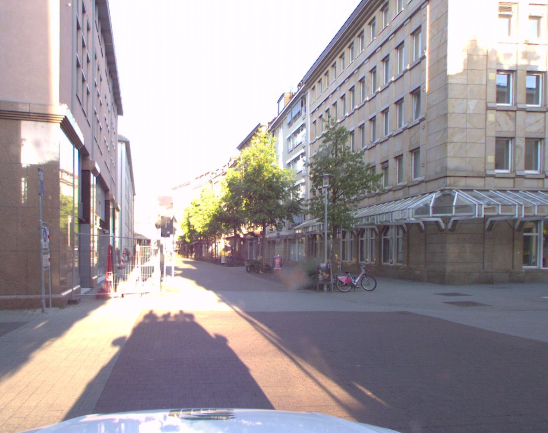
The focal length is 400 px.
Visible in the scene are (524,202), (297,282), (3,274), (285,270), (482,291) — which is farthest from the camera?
(285,270)

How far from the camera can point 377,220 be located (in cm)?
2280

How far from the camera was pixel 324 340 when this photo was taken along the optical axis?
735cm

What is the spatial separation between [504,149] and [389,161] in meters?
5.46

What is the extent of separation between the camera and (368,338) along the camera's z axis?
7.64 metres

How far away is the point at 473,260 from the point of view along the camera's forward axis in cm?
2025

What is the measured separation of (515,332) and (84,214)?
1512 centimetres

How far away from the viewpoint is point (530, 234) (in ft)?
70.2

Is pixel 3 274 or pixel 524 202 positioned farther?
pixel 524 202

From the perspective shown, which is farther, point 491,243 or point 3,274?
point 491,243

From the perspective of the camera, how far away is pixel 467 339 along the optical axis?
7931 millimetres

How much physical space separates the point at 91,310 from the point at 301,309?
5797mm

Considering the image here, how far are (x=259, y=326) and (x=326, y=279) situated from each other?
9.28 meters

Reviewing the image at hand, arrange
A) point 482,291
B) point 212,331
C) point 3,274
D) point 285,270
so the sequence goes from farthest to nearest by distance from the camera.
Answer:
point 285,270 > point 482,291 > point 3,274 > point 212,331

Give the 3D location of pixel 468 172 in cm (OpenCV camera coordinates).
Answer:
(840, -180, 2041)

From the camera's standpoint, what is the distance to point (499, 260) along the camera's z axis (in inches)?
813

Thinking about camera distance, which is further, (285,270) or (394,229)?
(285,270)

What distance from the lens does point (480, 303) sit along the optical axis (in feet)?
46.1

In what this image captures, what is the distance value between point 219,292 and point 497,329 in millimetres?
9739

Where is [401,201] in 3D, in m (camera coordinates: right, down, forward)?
(6.31, -0.65, 22.63)

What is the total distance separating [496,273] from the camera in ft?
65.9

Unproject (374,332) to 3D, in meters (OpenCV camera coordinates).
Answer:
(1.88, 2.29, 8.22)

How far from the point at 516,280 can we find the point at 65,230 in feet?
64.6
